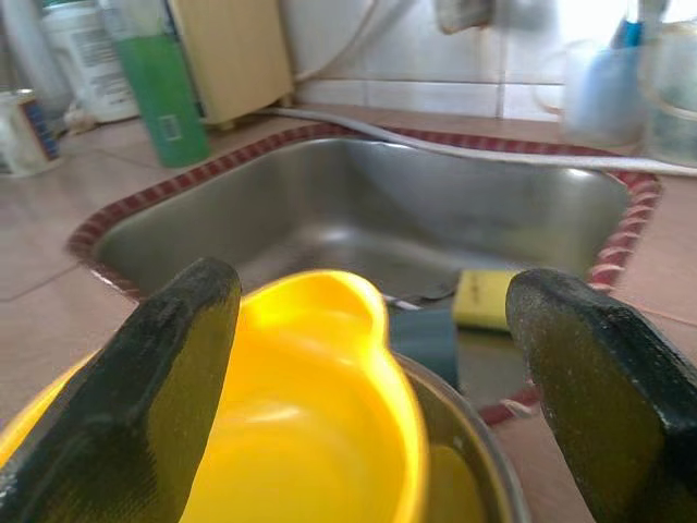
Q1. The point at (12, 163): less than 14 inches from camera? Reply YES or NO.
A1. NO

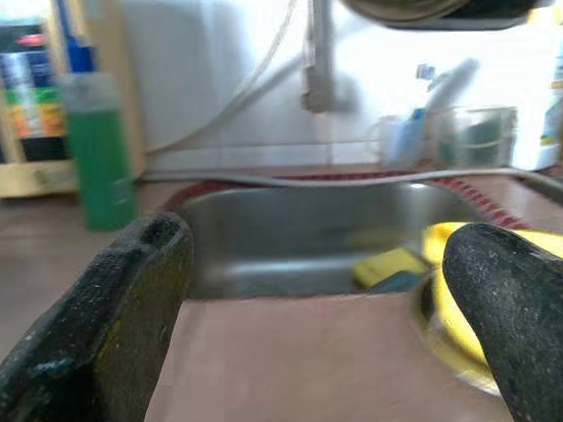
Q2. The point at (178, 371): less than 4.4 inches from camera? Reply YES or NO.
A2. NO

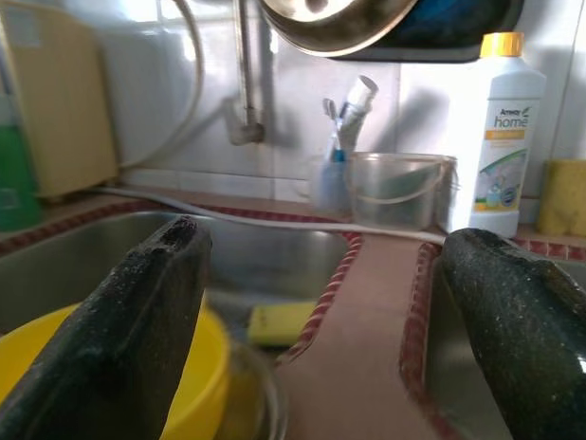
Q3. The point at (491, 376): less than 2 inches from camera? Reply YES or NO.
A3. NO

